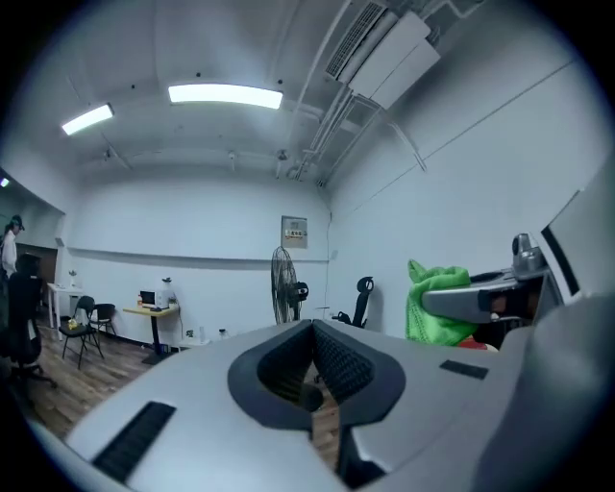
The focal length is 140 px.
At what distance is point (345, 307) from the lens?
2.113 m

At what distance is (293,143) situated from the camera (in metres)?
2.073

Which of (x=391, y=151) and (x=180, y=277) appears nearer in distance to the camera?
(x=391, y=151)

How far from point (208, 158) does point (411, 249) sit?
3.179 metres

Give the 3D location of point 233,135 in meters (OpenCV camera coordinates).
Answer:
(-1.192, -1.723, 1.776)

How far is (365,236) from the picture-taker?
183.0 cm

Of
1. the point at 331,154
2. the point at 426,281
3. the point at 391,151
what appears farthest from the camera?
the point at 331,154

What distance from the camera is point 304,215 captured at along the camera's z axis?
2554mm

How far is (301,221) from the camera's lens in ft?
8.251

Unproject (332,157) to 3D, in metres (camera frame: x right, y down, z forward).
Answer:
(0.370, -1.592, 2.322)

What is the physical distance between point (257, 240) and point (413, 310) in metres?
2.264

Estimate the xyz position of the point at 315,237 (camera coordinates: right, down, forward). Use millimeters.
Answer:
(81, -161, 2540)

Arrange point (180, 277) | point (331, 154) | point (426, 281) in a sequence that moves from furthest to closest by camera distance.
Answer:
point (331, 154) → point (180, 277) → point (426, 281)

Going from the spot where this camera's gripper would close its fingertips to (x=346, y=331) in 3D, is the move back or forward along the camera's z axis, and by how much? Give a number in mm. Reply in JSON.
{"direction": "back", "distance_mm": 22}

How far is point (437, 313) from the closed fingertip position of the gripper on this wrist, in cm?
12.6

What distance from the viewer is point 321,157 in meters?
2.175

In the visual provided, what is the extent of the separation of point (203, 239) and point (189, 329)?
136.1 centimetres

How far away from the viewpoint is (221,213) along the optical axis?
2.052 m

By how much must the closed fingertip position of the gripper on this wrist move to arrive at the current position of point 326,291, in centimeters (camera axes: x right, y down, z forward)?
(24.9, 70.3, 228.2)

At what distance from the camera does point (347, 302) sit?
2.083 meters

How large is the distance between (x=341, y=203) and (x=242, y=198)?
1656 millimetres

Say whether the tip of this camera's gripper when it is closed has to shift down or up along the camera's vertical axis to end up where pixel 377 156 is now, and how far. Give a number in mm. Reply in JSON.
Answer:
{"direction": "up", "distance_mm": 1243}

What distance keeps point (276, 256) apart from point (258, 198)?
5.064 ft

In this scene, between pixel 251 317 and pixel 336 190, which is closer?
pixel 251 317

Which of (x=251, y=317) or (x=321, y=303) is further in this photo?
(x=321, y=303)

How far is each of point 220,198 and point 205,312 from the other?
1.793 m

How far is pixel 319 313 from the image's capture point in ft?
7.459
